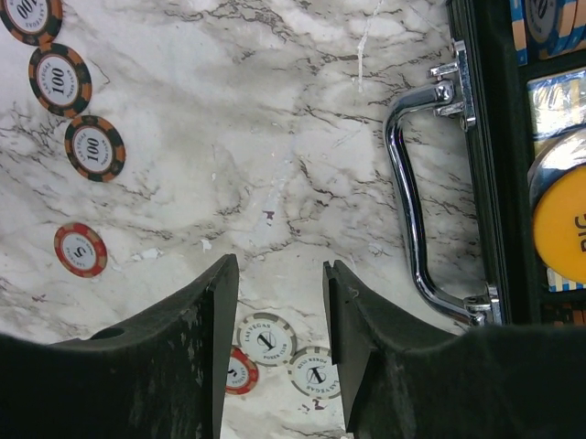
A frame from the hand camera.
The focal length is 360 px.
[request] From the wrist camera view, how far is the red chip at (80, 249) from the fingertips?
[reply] 16.8 cm
